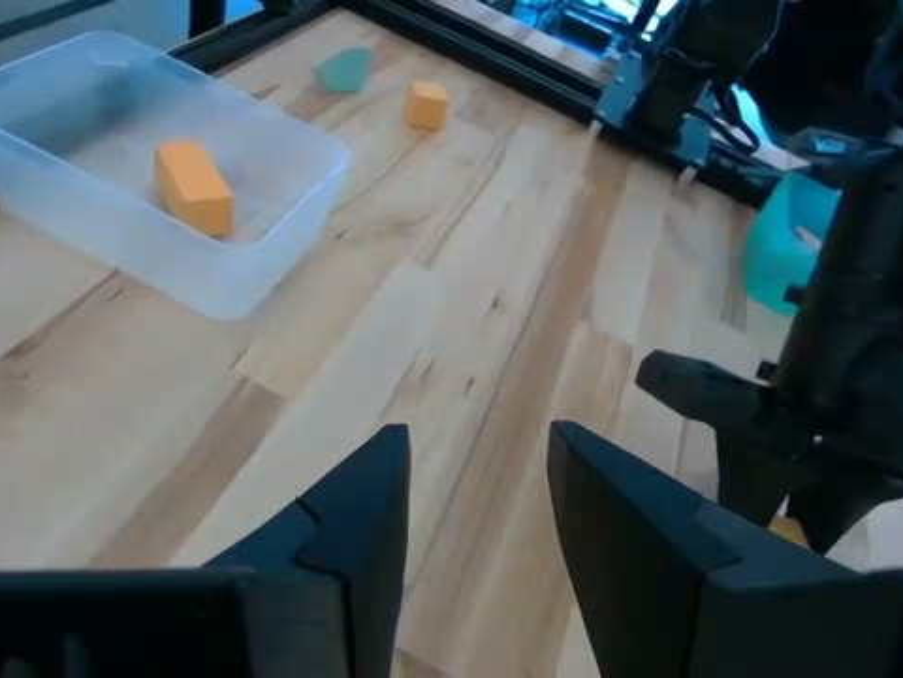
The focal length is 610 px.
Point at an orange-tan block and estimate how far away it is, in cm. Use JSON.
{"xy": [426, 110], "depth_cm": 54.2}
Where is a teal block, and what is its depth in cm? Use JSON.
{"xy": [343, 74], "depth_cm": 56.9}
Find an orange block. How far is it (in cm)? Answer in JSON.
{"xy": [192, 187], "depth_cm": 37.1}
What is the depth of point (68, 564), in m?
0.251
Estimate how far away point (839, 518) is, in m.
0.298
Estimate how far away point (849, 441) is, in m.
0.272
